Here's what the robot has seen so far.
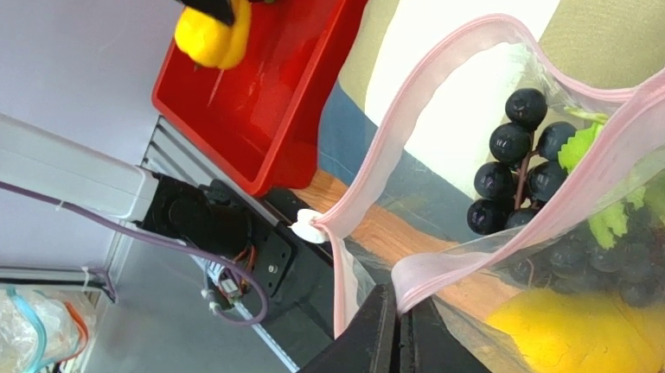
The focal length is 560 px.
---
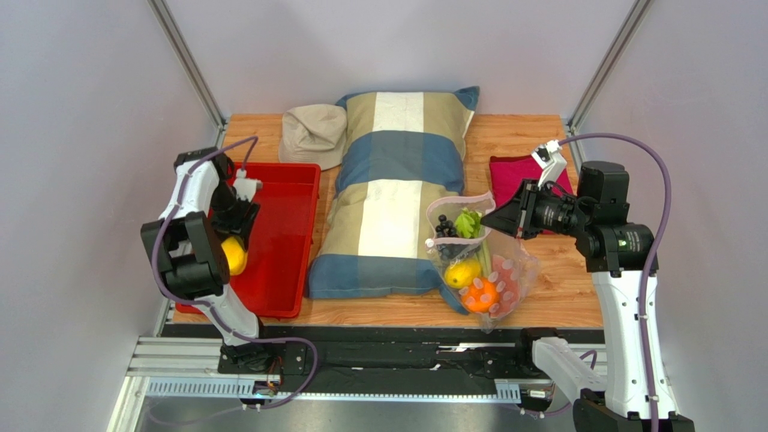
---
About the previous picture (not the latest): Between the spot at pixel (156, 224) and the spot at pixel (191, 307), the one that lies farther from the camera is the spot at pixel (191, 307).
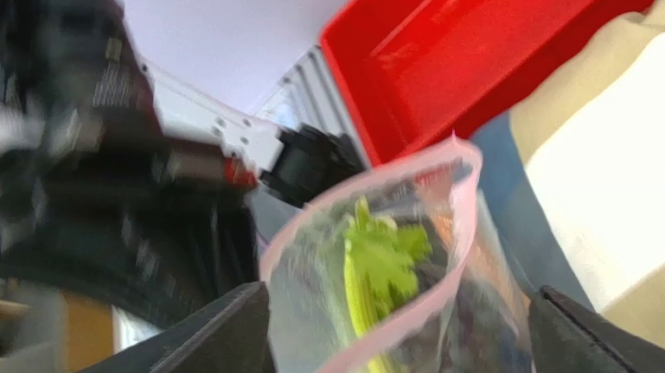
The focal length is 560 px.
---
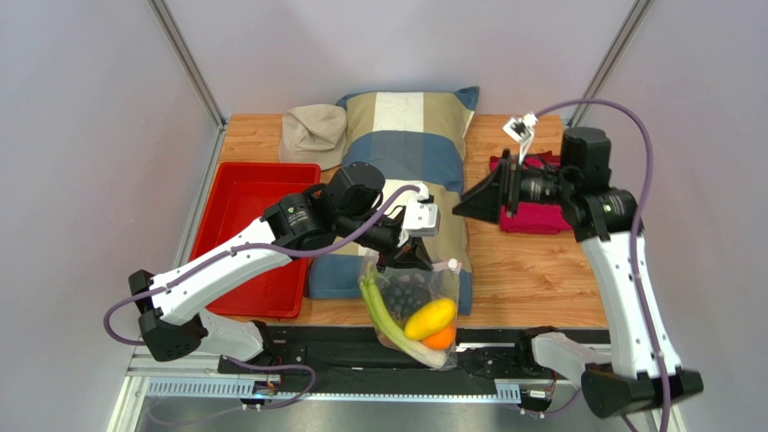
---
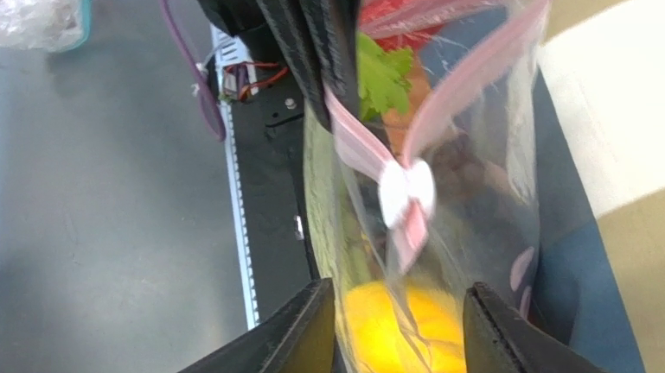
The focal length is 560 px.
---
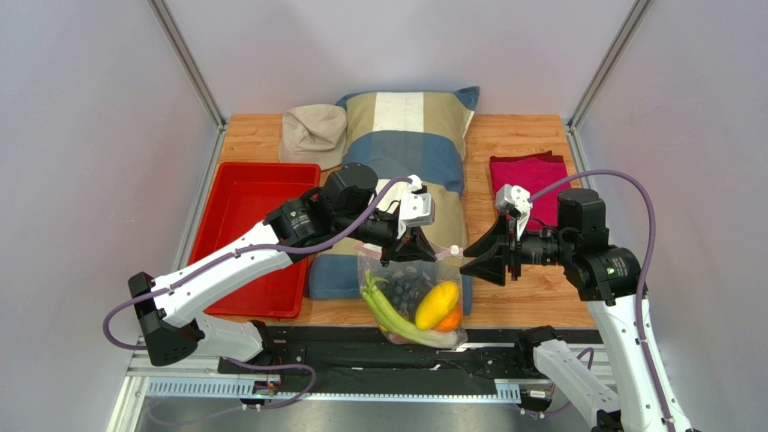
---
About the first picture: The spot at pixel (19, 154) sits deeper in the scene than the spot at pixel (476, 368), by 43.2 cm.
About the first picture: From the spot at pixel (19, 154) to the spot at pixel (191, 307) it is 34.0 cm.
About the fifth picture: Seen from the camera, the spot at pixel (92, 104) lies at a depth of 73.2 cm.
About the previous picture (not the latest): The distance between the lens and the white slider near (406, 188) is 12.8 cm.
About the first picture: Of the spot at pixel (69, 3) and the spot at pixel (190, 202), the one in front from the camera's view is the spot at pixel (190, 202).
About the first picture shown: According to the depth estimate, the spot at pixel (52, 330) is 93.0 cm from the camera.
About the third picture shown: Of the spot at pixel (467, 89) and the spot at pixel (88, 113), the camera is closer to the spot at pixel (88, 113).
